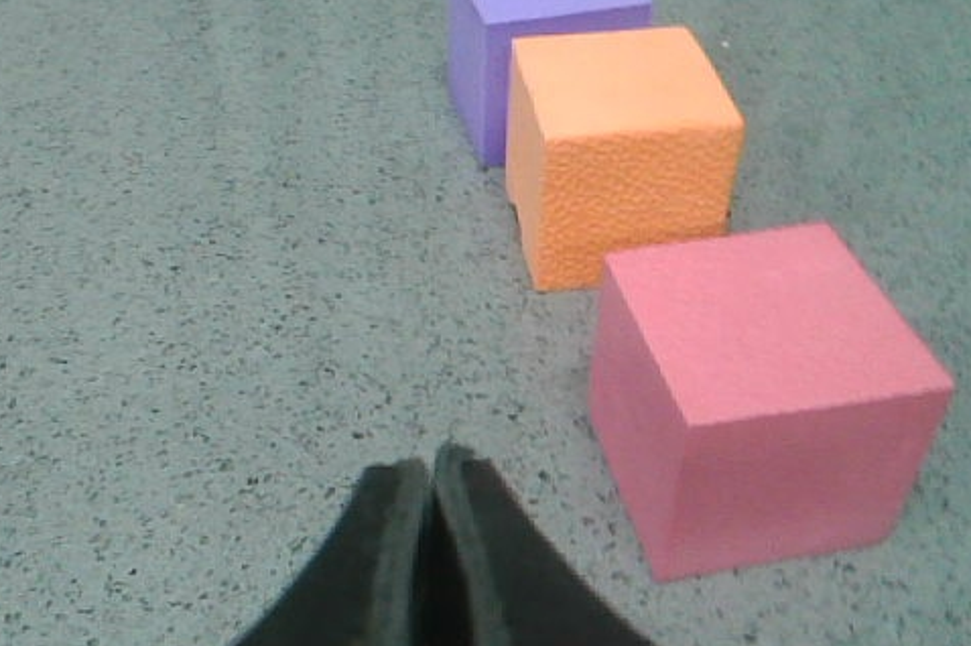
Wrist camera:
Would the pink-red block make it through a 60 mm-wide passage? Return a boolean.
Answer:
False
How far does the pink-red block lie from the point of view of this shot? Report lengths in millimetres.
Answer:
210
